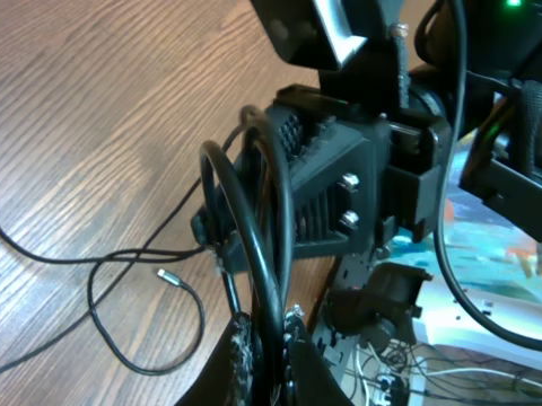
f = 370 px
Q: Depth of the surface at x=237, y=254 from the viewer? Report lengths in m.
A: 0.147m
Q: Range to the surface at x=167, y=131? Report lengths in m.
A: 0.500m
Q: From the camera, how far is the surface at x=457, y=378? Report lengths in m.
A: 1.349m
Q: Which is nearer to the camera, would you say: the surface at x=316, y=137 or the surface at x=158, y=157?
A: the surface at x=316, y=137
